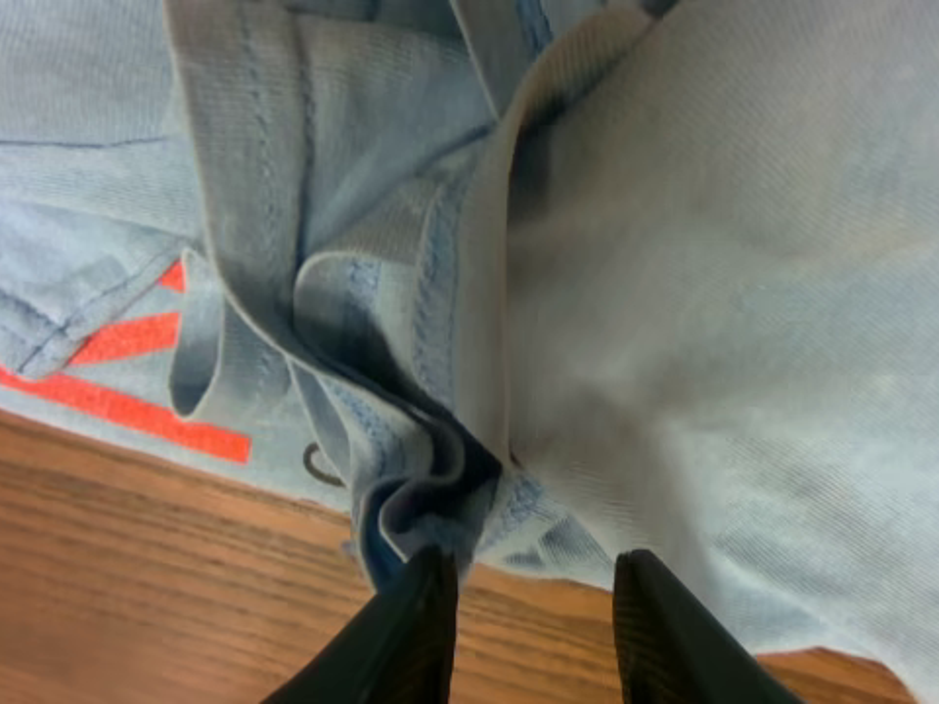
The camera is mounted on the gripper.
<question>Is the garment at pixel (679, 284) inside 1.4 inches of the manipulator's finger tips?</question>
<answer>No</answer>
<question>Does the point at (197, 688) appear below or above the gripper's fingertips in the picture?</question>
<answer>Below</answer>
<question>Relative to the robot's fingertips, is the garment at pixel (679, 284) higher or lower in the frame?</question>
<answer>Higher</answer>
